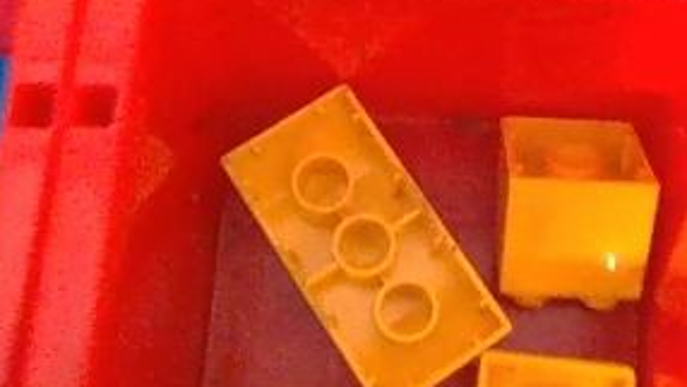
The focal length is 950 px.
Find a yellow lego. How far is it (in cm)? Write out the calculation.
Pixel: (409, 313)
Endpoints: (286, 119), (448, 374)
Size in the image = sqrt((448 - 286)**2 + (374 - 119)**2) = 302 px
Actual size ~ 6.3 cm
Depth = focal length * actual size / size in the image = 950 * 6.3 / 302 = 19.8 cm
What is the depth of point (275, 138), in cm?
20.2
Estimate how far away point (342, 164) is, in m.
0.200
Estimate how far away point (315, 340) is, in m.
0.213
